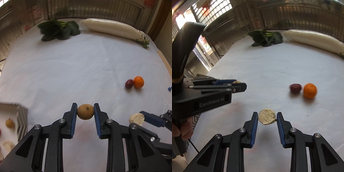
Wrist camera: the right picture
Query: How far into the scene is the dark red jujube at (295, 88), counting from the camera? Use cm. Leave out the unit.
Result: 15.5
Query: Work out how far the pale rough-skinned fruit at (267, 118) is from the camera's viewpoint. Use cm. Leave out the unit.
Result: 10.8
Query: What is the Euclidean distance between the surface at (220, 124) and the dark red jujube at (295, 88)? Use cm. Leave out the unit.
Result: 19.6
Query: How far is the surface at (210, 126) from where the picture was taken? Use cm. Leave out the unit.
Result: 17.9
